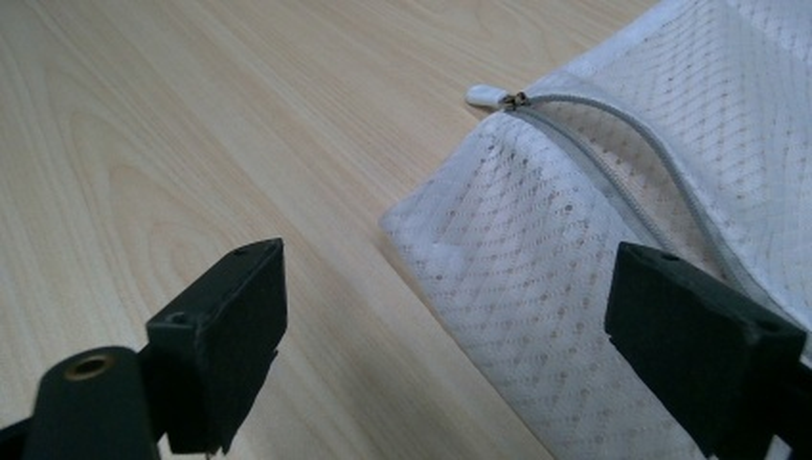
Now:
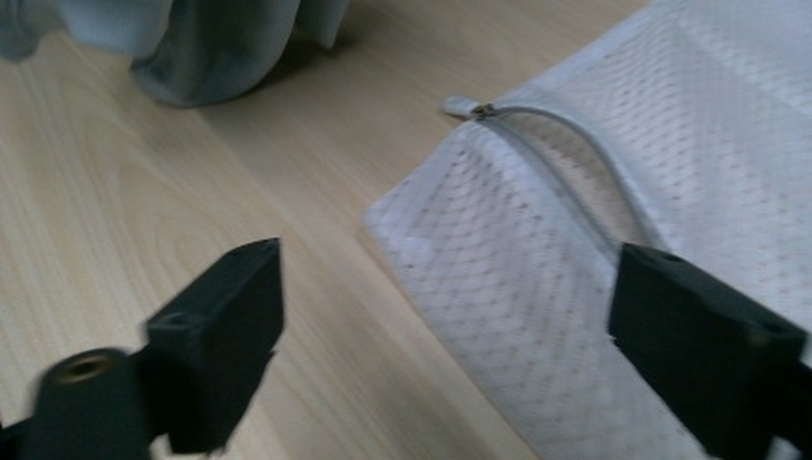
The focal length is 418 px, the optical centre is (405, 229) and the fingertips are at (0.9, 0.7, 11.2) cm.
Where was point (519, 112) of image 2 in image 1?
[554, 101]
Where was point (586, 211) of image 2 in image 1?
[638, 213]
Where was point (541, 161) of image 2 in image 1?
[584, 157]
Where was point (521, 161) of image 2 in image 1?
[563, 157]
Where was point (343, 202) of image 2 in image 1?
[359, 203]
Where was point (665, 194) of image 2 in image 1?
[727, 192]
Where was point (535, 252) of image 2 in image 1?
[583, 261]
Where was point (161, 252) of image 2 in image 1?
[155, 261]
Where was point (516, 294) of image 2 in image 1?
[562, 309]
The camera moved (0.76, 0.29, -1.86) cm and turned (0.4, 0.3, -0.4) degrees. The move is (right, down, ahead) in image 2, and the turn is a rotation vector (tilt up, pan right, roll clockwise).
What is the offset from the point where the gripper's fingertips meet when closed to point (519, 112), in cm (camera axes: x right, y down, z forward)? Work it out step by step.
In image 1: (554, 101)
Lens distortion: small
Without the rotation = (554, 101) rotated by (-0.4, -0.3, 0.4) degrees = (552, 105)
Disparity in x = 552 - 519 = 33 px
Pixels from centre = 552 - 405 = 147 px
Depth = (focal length × move right - pixels from centre × move ahead) / disparity = (418 × 0.76 - 147 × (-1.86)) / 33 = (317.68 - (-273.42)) / 33 = 591.1 / 33 = 17.9 cm
Right of the camera = (x - centre x) × depth / focal length = (519 - 405) × 17.9 / 418 = 4.9 cm
Down from the camera = (y - centre y) × depth / focal length = (112 - 229) × 17.9 / 418 = -5.0 cm
Offset = (right, down, depth) - fingertips = (4.9, -5.0, 17.9) - (0.9, 0.7, 11.2) = (4.0, -5.7, 6.7) cm
If I closed now, would that point be between the fingertips? no
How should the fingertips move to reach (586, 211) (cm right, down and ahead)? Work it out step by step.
In image 1: (638, 213)
Lens distortion: small
Without the rotation = (638, 213) rotated by (-0.4, -0.3, 0.4) degrees = (635, 218)
Disparity in x = 635 - 586 = 49 px
Pixels from centre = 635 - 405 = 230 px
Depth = (focal length × move right - pixels from centre × move ahead) / disparity = (418 × 0.76 - 230 × (-1.86)) / 49 = (317.68 - (-427.8)) / 49 = 745.48 / 49 = 15.2 cm
Right of the camera = (x - centre x) × depth / focal length = (586 - 405) × 15.2 / 418 = 6.6 cm
Down from the camera = (y - centre y) × depth / focal length = (211 - 229) × 15.2 / 418 = -0.7 cm
Offset = (right, down, depth) - fingertips = (6.6, -0.7, 15.2) - (0.9, 0.7, 11.2) = (5.7, -1.4, 4.0) cm
If I closed now, would that point be between the fingertips? no
